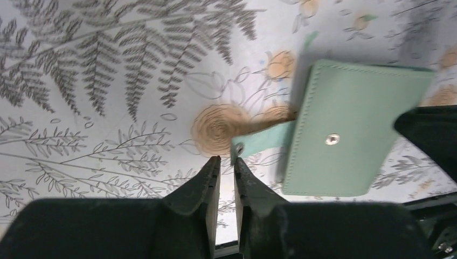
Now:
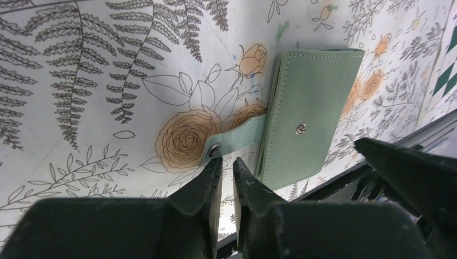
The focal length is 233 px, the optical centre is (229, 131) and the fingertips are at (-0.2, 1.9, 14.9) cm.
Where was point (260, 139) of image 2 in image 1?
[288, 142]
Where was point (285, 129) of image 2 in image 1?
[313, 136]
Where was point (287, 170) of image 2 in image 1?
[315, 179]
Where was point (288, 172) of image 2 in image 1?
[317, 181]
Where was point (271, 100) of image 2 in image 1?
[300, 104]
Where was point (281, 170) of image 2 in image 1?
[308, 177]
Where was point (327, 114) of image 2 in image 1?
[370, 128]
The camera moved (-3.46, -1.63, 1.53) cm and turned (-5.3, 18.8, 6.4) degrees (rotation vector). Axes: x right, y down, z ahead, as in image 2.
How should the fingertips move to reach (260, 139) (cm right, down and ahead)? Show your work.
Match in image 1: (288, 142)
Lens distortion: small
Corrected for the turn = (288, 142) rotated by (5.3, -18.8, -6.4) degrees = (210, 118)
Shift in x = 210 - 260 = -50 px
Pixels from centre = 210 - 229 = -19 px
Depth = (focal length * move right - pixels from centre * move ahead) / shift = (233 * (-3.46) - (-19) * 1.53) / (-50) = (-806.18 - (-29.07)) / (-50) = -777.11 / (-50) = 15.5 cm
Right of the camera = (x - centre x) * depth / focal length = (260 - 229) * 15.5 / 233 = 2.1 cm
Down from the camera = (y - centre y) * depth / focal length = (139 - 131) * 15.5 / 233 = 0.5 cm
From the fingertips = (right, down, depth) - fingertips = (2.1, 0.5, 15.5) - (-0.2, 1.9, 14.9) = (2.3, -1.4, 0.6) cm
Between the fingers? maybe
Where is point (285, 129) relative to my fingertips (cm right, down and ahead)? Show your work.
Match in image 1: (313, 136)
Lens distortion: small
Corrected for the turn = (313, 136) rotated by (5.3, -18.8, -6.4) degrees = (232, 110)
Shift in x = 232 - 285 = -53 px
Pixels from centre = 232 - 229 = 3 px
Depth = (focal length * move right - pixels from centre * move ahead) / shift = (233 * (-3.46) - 3 * 1.53) / (-53) = (-806.18 - 4.59) / (-53) = -810.77 / (-53) = 15.3 cm
Right of the camera = (x - centre x) * depth / focal length = (285 - 229) * 15.3 / 233 = 3.7 cm
Down from the camera = (y - centre y) * depth / focal length = (129 - 131) * 15.3 / 233 = -0.1 cm
From the fingertips = (right, down, depth) - fingertips = (3.7, -0.1, 15.3) - (-0.2, 1.9, 14.9) = (3.9, -2.0, 0.4) cm
Between the fingers? no
